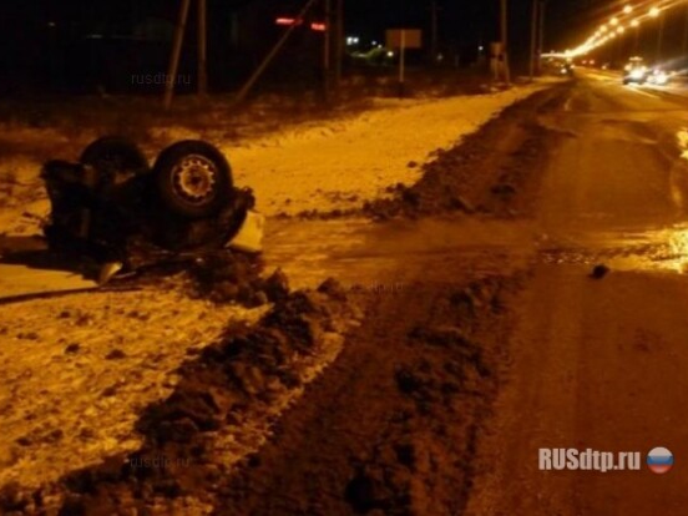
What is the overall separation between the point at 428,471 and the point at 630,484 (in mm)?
998

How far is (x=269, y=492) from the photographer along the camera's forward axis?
15.8ft

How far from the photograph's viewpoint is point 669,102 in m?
37.1

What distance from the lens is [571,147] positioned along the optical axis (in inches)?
764

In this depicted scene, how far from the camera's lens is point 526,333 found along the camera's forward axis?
23.7 feet

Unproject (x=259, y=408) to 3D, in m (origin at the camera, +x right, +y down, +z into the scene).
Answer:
(-0.50, 0.89, 5.85)

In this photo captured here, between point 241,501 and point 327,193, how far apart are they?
9.27 meters

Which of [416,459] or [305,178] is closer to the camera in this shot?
[416,459]

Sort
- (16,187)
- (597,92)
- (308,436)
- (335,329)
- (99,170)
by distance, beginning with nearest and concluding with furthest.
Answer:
(308,436) → (335,329) → (99,170) → (16,187) → (597,92)

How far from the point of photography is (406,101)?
3703cm

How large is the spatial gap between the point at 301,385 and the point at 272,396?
252 mm

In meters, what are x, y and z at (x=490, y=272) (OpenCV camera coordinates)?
(1.35, 0.13, 9.11)

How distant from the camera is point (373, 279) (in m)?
8.92

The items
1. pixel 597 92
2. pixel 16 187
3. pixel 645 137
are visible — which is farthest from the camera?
pixel 597 92

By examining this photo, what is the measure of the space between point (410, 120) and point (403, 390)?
2202 cm

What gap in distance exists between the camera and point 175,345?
6.99 meters

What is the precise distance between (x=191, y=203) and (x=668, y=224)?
18.4ft

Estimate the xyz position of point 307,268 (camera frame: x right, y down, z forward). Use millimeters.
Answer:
(-349, 101, 9375)

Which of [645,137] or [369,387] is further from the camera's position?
[645,137]

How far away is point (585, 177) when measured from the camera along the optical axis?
15.1 meters

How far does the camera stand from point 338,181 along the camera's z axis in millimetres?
14922

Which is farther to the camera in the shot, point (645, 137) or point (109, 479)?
point (645, 137)

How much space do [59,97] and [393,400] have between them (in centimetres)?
2457
